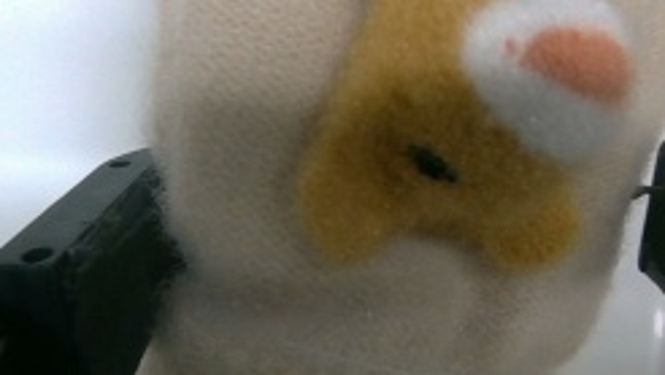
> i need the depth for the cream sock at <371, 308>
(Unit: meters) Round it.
0.08
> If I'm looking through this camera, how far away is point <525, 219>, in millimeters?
76
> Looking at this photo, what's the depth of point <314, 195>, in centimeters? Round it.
7
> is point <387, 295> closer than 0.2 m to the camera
Yes
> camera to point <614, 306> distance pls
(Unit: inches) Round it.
5
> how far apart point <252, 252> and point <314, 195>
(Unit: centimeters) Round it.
1
